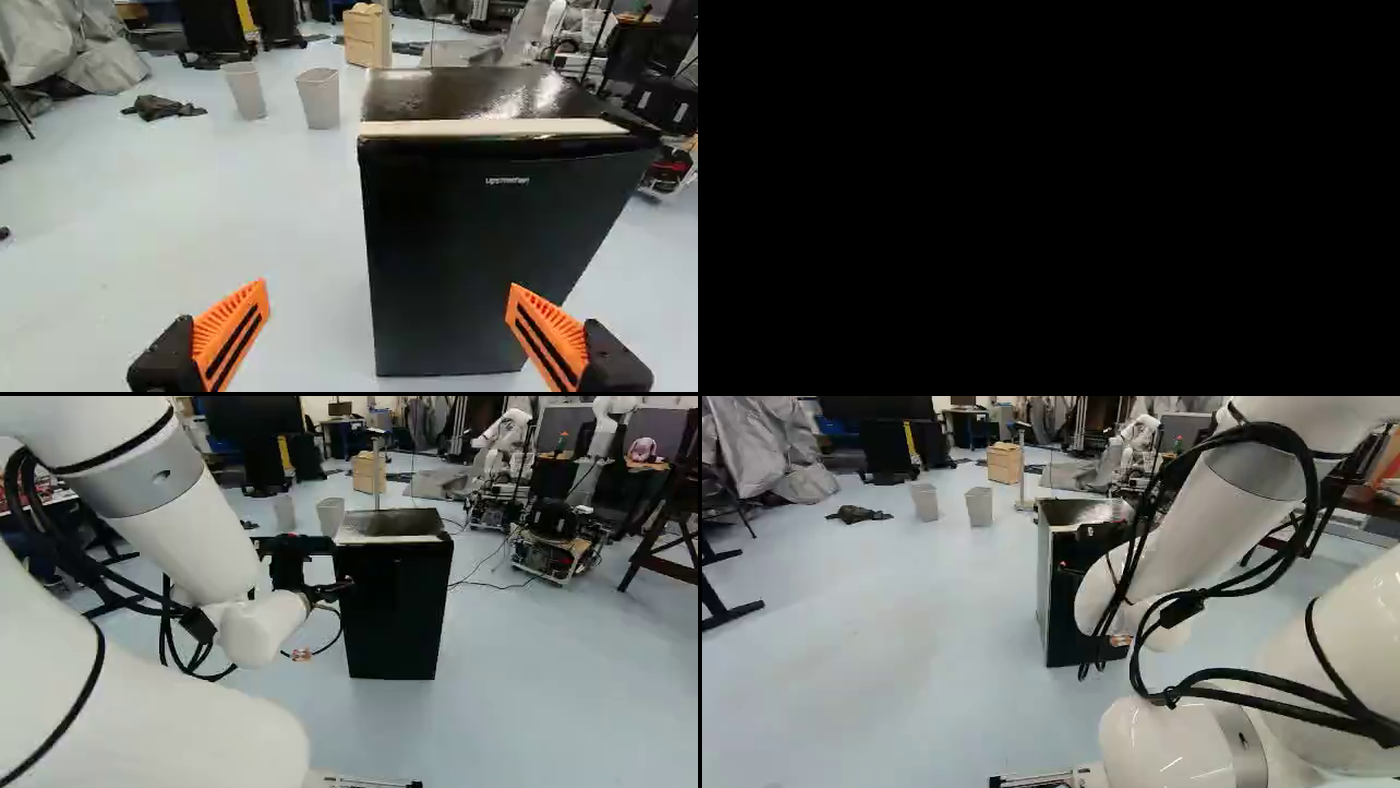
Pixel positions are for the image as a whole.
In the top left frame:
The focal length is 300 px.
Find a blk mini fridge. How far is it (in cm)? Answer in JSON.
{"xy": [504, 250], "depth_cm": 59.2}
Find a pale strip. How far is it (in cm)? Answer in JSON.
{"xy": [491, 126], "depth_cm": 48.9}
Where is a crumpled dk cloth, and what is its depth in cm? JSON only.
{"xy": [164, 107], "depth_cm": 251.9}
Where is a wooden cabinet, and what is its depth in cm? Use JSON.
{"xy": [363, 37], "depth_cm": 340.2}
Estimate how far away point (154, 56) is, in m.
4.34
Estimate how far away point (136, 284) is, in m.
1.20
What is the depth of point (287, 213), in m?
1.55
